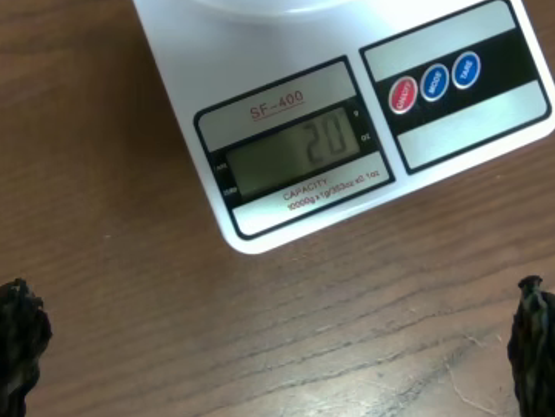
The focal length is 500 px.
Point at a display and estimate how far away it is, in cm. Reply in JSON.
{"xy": [314, 143], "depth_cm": 20.2}
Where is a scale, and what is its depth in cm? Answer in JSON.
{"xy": [355, 73], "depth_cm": 20.5}
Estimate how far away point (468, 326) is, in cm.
20.9
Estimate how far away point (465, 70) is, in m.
0.207
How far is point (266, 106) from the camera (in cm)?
20.2
